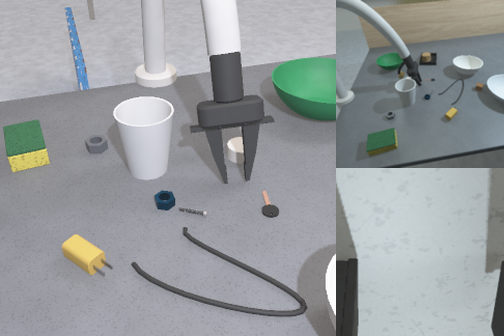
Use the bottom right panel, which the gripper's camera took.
Camera-to-surface at (388, 274) range? Answer in a sentence. -> The depth is 10.0 centimetres.
Q: distance between the surface at (498, 271) and the surface at (474, 306)? Answer in a sentence. -> I get 1.2 centimetres.
Give me the range from the camera to the surface at (388, 303). Tell me briefly. -> Maybe 10.8 centimetres.
How long would a straight line from the surface at (388, 274) to the surface at (434, 286) be? Tell me briefly. -> Straight line: 1.1 centimetres.
